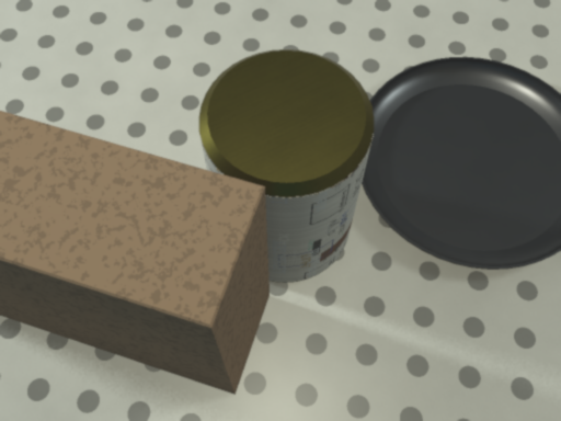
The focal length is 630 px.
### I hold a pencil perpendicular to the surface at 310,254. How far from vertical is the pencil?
90°

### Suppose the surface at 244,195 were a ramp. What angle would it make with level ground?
0°

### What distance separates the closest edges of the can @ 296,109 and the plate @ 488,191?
1.0 centimetres

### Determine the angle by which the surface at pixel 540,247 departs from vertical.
65°

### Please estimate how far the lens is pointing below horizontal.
64°

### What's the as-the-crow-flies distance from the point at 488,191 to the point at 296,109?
15.7 centimetres

